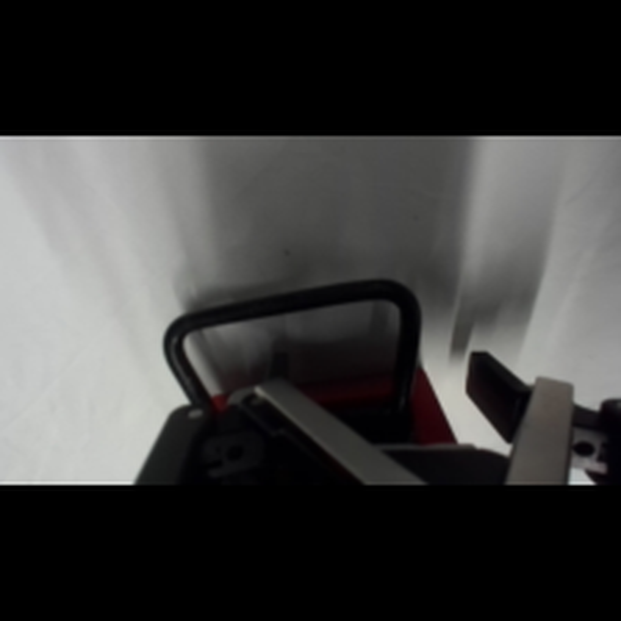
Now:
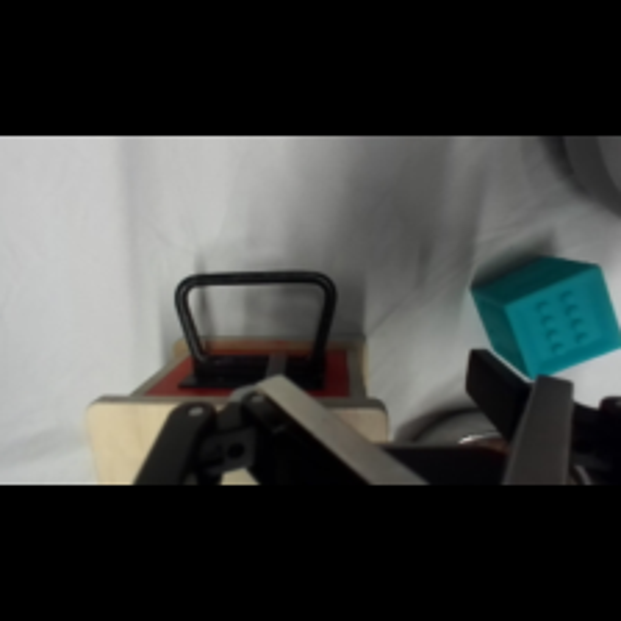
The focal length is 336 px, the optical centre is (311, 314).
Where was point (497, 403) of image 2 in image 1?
on the gripper
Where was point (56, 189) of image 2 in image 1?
[46, 394]
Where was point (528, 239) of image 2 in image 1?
out of view
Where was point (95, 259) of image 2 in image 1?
[120, 450]
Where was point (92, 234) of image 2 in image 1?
[108, 429]
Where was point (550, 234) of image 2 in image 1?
out of view
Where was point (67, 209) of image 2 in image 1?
[68, 411]
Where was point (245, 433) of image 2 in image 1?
on the gripper
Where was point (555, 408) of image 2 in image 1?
on the gripper
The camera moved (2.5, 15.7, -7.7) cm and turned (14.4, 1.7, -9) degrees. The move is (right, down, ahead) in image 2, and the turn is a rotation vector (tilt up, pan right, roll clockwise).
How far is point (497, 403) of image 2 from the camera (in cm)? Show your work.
Same point in image 1: it moves with the camera, so can't triangulate
Depth by eye ~ 12.6 cm
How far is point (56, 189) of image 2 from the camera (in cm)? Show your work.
Same point in image 1: (46, 394)
Lens distortion: small
With the camera's turn undone = (46, 394) rotated by (-14.4, -1.7, 9) degrees = (-11, 444)
Parallax in y = 444 - 189 = 255 px
Pixels from centre = 444 - 314 = 130 px
Depth = (focal length * move down - pixels from centre * move ahead) / parallax = (336 * 15.7 - 130 * (-7.7)) / 255 = (5275.2 - (-1001)) / 255 = 6276.2 / 255 = 24.6 cm
